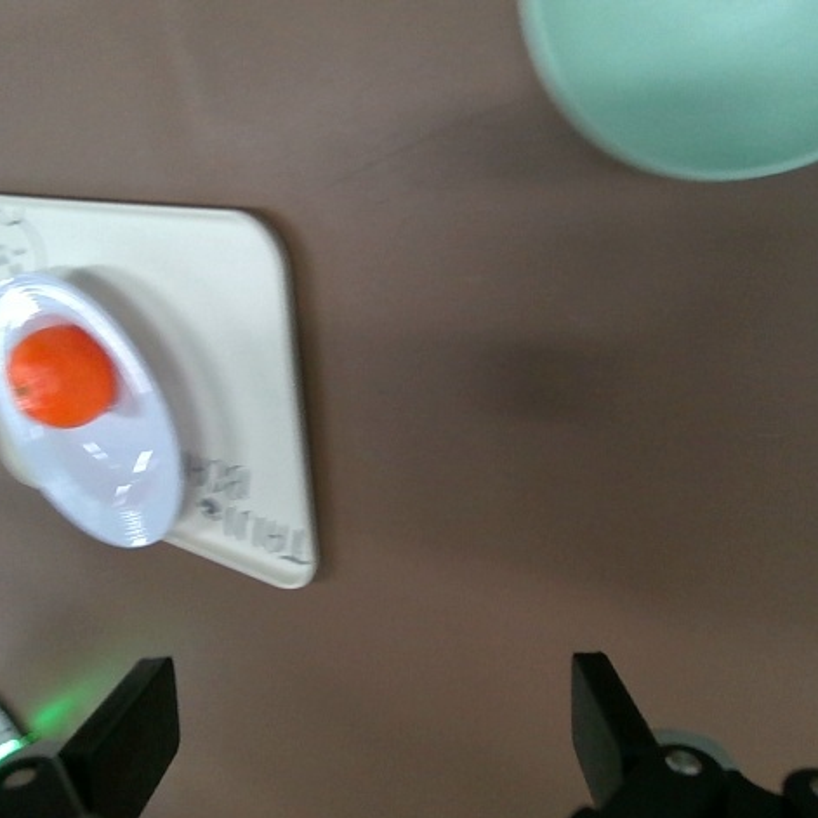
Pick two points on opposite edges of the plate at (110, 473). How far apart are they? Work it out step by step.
True span ≈ 24.2 cm
Edge pixels: (5, 281), (157, 538)
Span in pixels = √((157 − 5)² + (538 − 281)²) = 299 px
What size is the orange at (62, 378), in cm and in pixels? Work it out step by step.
True span ≈ 7.1 cm
Edge pixels: (46, 329), (78, 425)
Span in pixels = √((78 − 46)² + (425 − 329)²) = 101 px
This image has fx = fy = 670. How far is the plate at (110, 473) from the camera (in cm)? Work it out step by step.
Distance = focal length × true span / span in pixels = 670 × 24.2 / 299 = 54.2 cm
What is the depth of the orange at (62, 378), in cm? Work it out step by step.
Distance = focal length × true span / span in pixels = 670 × 7.1 / 101 = 47.1 cm
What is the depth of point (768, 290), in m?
0.27
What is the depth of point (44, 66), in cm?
43.3
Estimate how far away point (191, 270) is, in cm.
42.7
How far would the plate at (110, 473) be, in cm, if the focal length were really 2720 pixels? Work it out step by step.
Distance = focal length × true span / span in pixels = 2720 × 24.2 / 299 = 220.1 cm
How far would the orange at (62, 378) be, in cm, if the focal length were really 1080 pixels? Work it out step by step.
Distance = focal length × true span / span in pixels = 1080 × 7.1 / 101 = 75.9 cm
